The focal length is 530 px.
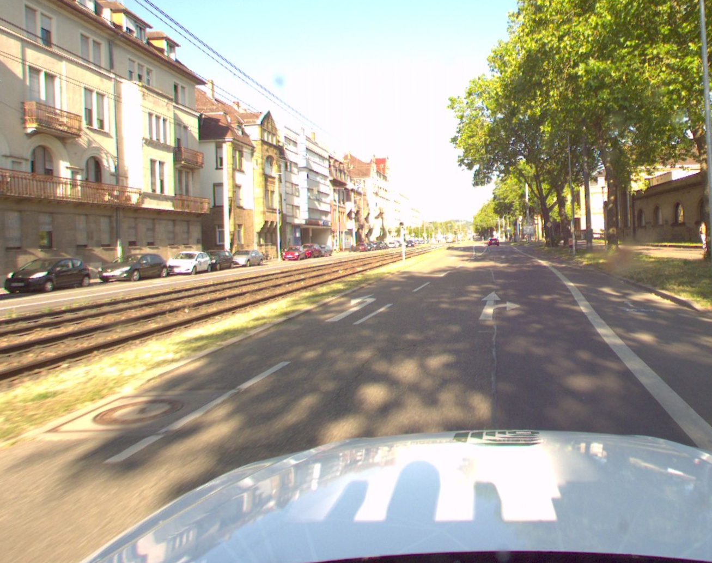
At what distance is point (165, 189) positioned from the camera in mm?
42460

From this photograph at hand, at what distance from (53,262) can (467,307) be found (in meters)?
22.8

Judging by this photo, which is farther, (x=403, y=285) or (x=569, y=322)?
(x=403, y=285)

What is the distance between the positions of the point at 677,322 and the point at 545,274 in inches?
500

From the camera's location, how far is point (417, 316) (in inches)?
436

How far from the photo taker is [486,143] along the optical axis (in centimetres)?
4981

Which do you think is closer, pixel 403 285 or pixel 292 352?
pixel 292 352

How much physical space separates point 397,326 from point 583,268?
57.1 ft

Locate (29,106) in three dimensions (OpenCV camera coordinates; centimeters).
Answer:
(-1598, -905, 3139)

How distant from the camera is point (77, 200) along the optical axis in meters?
35.4

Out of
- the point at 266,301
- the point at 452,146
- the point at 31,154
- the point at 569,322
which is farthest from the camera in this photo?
the point at 452,146

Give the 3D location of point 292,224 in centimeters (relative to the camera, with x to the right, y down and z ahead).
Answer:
(-709, -722, 7048)

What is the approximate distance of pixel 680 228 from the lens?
130 ft

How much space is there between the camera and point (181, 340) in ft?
31.8

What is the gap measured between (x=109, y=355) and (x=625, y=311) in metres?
9.42

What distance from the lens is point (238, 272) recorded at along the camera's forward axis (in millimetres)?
43454

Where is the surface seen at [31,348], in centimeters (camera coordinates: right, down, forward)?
(-505, 101, 1043)

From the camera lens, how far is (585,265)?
25.9 metres

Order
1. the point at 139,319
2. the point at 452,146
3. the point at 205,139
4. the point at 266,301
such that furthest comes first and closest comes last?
the point at 205,139, the point at 452,146, the point at 266,301, the point at 139,319

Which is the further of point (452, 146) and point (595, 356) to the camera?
point (452, 146)

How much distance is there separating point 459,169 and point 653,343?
43.8 metres

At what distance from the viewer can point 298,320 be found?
37.6 ft

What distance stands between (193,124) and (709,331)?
46.4 metres
